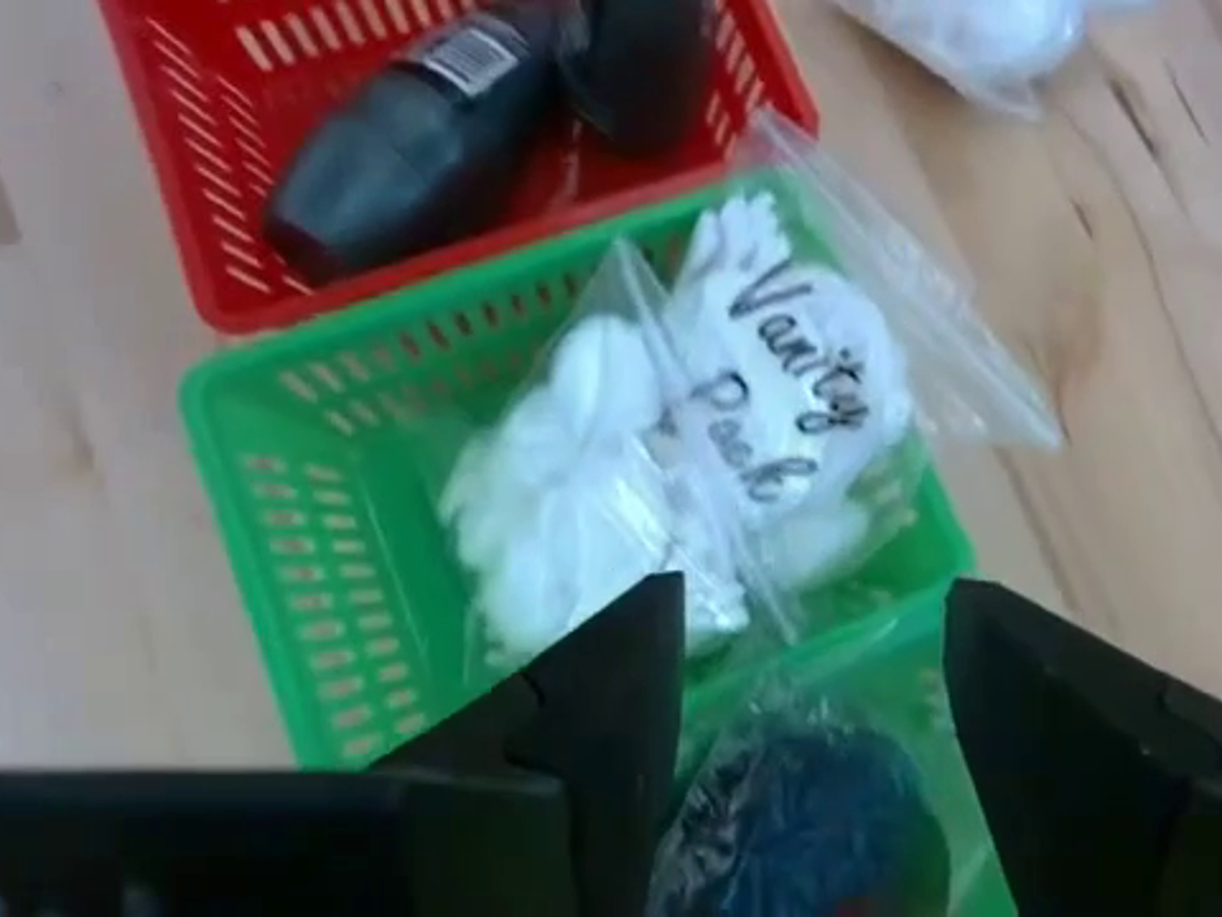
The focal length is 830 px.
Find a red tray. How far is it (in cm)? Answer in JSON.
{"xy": [240, 64], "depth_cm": 23.9}
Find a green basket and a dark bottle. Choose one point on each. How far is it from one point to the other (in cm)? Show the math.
Green basket: pixel (337, 408), depth ≈ 21.5 cm
Dark bottle: pixel (637, 42), depth ≈ 19.9 cm
Difference in the image plane ≈ 11.9 cm
Depth difference = 21.5 − 19.9 = 1.6 cm
Straight-line distance = √(difference in the image plane² + depth difference²) = √(11.9² + 1.6²) = 12.0 cm
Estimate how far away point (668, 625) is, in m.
0.090
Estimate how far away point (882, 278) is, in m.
0.179
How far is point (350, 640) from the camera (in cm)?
19.9
